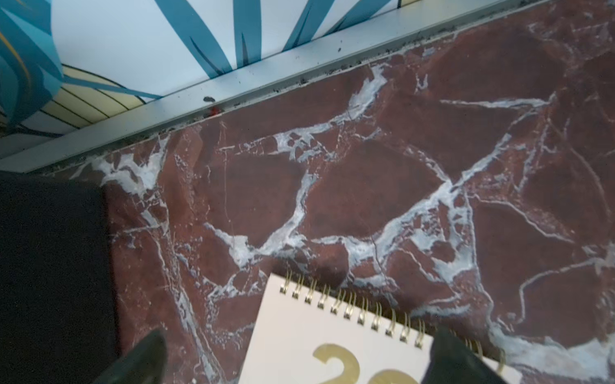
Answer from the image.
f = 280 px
Could you estimate how far the surface at x=375, y=203 is from the camera?
Answer: approx. 187 mm
Depth estimate for the surface at x=45, y=44, please.
Answer: approx. 159 mm
Note to self: check how much farther the surface at x=246, y=270 is from the camera than the surface at x=335, y=353.
Answer: approx. 26 mm
